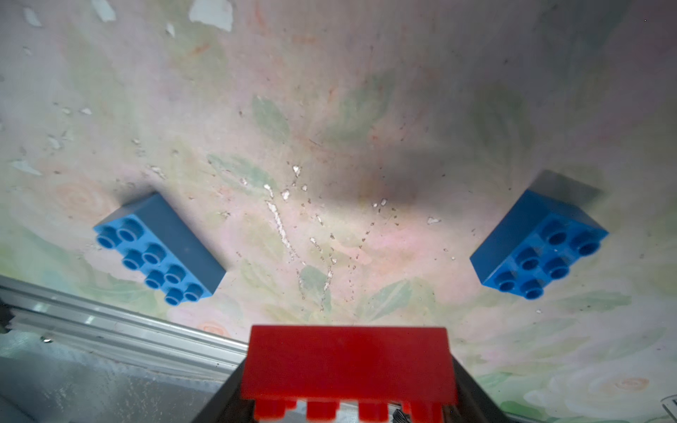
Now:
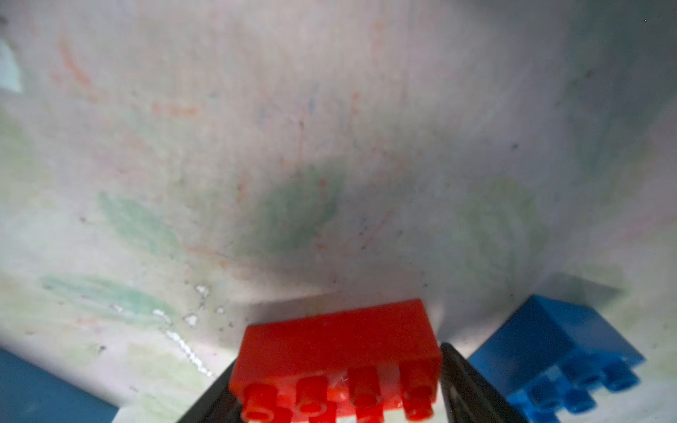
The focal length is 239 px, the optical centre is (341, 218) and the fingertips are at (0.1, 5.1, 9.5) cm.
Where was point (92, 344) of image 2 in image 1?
[223, 211]
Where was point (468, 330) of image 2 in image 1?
[476, 222]
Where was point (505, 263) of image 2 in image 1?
[503, 158]
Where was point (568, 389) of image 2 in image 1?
[544, 251]
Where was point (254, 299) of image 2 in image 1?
[327, 180]
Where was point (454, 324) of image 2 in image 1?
[464, 214]
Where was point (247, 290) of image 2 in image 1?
[324, 171]
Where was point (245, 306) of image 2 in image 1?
[321, 185]
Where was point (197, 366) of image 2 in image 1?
[282, 237]
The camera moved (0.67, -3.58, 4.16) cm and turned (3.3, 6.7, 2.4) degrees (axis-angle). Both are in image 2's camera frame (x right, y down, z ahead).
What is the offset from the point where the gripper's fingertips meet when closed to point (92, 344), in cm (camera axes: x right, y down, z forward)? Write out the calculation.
Match in image 1: (223, 211)
Lens distortion: small
Without the rotation = (223, 211) rotated by (-3.3, -6.7, -2.4) degrees = (186, 231)
Disparity in y = 231 - 344 = -113 px
Pixels from centre = 231 - 218 = 13 px
Depth = (focal length × move down - pixels from centre × move ahead) / disparity = (239 × (-3.58) - 13 × 4.16) / (-113) = (-855.62 - 54.08) / (-113) = -909.7 / (-113) = 8.1 cm
Right of the camera ≈ -8.6 cm
Down from the camera ≈ 4.0 cm
From the fingertips = (right, down, depth) - fingertips = (-8.6, 4.0, 8.1) - (0.1, 5.1, 9.5) = (-8.7, -1.1, -1.4) cm
Between the fingers? no
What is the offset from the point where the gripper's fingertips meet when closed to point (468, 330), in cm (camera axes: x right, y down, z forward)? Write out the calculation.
Match in image 1: (476, 222)
Lens distortion: small
Without the rotation = (476, 222) rotated by (-3.3, -6.7, -2.4) degrees = (442, 230)
Disparity in y = 230 - 330 = -100 px
Pixels from centre = 230 - 218 = 12 px
Depth = (focal length × move down - pixels from centre × move ahead) / disparity = (239 × (-3.58) - 12 × 4.16) / (-100) = (-855.62 - 49.92) / (-100) = -905.54 / (-100) = 9.1 cm
Right of the camera ≈ 4.8 cm
Down from the camera ≈ 4.0 cm
From the fingertips = (right, down, depth) - fingertips = (4.8, 4.0, 9.1) - (0.1, 5.1, 9.5) = (4.7, -1.1, -0.4) cm
Between the fingers? maybe
